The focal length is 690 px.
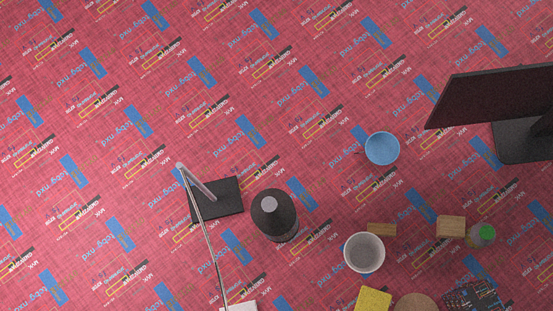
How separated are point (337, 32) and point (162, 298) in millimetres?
753

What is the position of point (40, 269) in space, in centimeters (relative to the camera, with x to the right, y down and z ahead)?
(-54.8, 26.4, 160.6)

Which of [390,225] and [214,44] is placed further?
[214,44]

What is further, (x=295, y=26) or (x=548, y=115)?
(x=295, y=26)

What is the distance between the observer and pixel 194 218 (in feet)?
5.218

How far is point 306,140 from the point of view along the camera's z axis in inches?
64.02

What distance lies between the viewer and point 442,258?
1.545 m

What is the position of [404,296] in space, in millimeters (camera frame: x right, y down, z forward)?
(283, 312, 1530)

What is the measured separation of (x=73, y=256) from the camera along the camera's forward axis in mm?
1607

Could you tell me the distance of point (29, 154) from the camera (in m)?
1.668

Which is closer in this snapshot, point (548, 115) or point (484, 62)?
point (548, 115)

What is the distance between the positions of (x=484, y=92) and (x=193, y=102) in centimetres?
70.4

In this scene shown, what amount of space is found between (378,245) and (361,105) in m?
0.343

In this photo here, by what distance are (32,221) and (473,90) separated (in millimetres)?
1043

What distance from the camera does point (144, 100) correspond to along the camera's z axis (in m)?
1.677

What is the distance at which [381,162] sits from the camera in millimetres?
1592

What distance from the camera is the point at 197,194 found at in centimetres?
160.2
